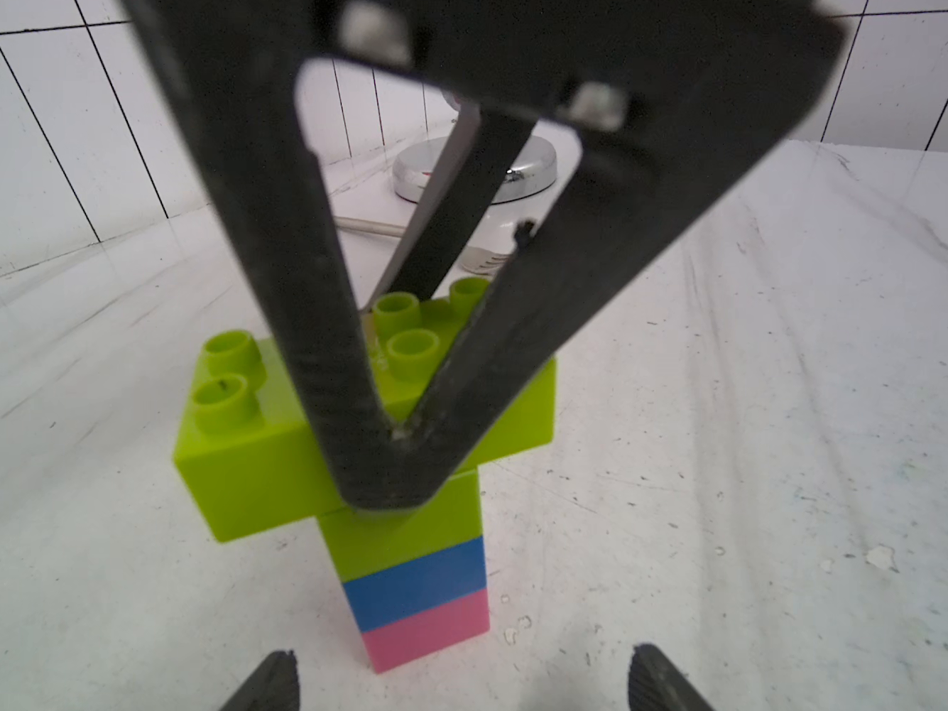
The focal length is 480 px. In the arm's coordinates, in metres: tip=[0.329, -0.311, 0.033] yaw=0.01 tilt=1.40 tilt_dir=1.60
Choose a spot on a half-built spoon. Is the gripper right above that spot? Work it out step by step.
Half-built spoon: at (415, 578)
Where the gripper would land: (453, 665)
Gap right in the picture ≈ -0.007 m
Gap up in the picture ≈ 0.012 m
Picture right, in the arm's axes = (cos(yaw), sin(yaw)) = (cos(0.01), sin(0.01)) = (1.000, 0.010)
Picture up, in the arm's axes = (-sin(yaw), cos(yaw)) = (-0.010, 1.000)
Move = gap right · picture right + gap up · picture up = -0.007 · (1.000, 0.010) + 0.012 · (-0.010, 1.000) = (-0.007, 0.012) m
Target = tip + move = (0.329, -0.311) + (-0.007, 0.012) = (0.322, -0.299) m
Distance to move = √((-0.007)² + 0.012²) = 0.014 m
Lined up (within 0.02 m)? 0.014 < 0.02, so yes
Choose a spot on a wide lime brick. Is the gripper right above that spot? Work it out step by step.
Wide lime brick: at (256, 454)
Where the gripper would land: (453, 665)
Gap right in the picture ≈ -0.025 m
Gap up in the picture ≈ 0.005 m
Picture right, in the arm's axes = (cos(yaw), sin(yaw)) = (cos(0.01), sin(0.01)) = (1.000, 0.010)
Picture up, in the arm's axes = (-sin(yaw), cos(yaw)) = (-0.010, 1.000)
Move = gap right · picture right + gap up · picture up = -0.025 · (1.000, 0.010) + 0.005 · (-0.010, 1.000) = (-0.025, 0.005) m
Target = tip + move = (0.329, -0.311) + (-0.025, 0.005) = (0.304, -0.306) m
Distance to move = √((-0.025)² + 0.005²) = 0.025 m
Lined up (within 0.02 m)? 0.025 ≥ 0.02, so no
